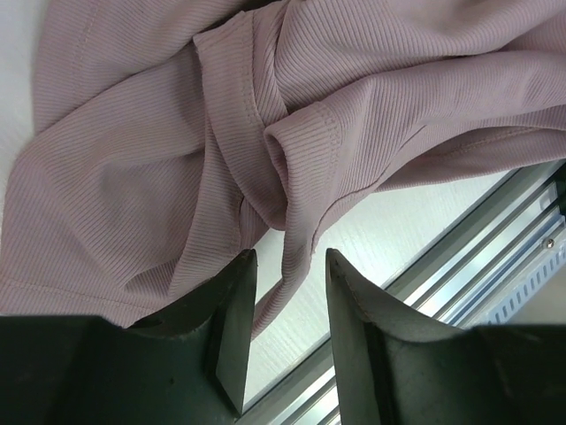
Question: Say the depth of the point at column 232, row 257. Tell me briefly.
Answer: Maybe 15.9 cm.

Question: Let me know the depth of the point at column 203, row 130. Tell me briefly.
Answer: Close to 14.5 cm.

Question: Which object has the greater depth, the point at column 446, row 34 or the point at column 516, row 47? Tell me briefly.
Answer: Looks like the point at column 516, row 47.

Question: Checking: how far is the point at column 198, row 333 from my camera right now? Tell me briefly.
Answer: Its depth is about 6.2 cm.

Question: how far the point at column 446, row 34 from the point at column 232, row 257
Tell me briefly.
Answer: I'd say 12.9 cm.

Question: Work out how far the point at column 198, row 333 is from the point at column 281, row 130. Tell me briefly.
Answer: Estimated: 7.9 cm.

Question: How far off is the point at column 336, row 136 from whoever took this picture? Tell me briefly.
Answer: Maybe 12.7 cm.

